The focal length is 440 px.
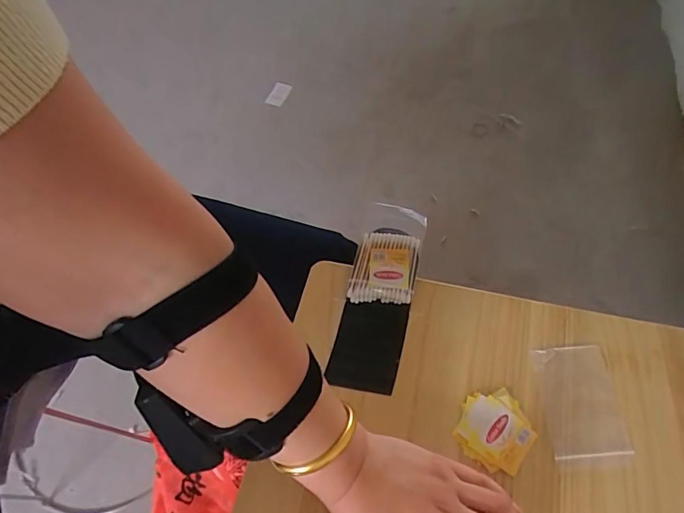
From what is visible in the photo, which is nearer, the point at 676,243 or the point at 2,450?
the point at 2,450

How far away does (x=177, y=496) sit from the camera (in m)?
0.694

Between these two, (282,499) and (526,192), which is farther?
(526,192)

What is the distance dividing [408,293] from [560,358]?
0.153 m

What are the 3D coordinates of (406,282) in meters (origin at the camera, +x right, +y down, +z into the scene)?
(0.065, 0.025, 0.436)

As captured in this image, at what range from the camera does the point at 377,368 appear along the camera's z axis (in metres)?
0.402

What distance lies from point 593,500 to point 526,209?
822 mm

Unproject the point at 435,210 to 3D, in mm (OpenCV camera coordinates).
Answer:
(236, -114, 1089)

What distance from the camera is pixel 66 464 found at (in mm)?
850

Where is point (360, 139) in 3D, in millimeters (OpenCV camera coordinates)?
(52, -312, 1183)

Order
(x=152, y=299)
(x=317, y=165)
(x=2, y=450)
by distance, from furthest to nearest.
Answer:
(x=317, y=165) → (x=2, y=450) → (x=152, y=299)

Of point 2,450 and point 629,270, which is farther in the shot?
point 629,270

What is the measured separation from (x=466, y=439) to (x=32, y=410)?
0.441 m

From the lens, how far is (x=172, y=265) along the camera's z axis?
195 millimetres

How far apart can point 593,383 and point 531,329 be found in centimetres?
7.0

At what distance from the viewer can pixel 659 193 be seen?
99.0 cm

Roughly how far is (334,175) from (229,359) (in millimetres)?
1028

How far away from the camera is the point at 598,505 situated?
0.333 metres

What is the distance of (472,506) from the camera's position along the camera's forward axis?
31.1 cm

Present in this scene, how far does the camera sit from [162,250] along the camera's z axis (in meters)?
0.191

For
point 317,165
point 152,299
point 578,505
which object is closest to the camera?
point 152,299

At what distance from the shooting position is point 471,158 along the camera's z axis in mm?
1077

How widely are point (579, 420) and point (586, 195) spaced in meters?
0.808
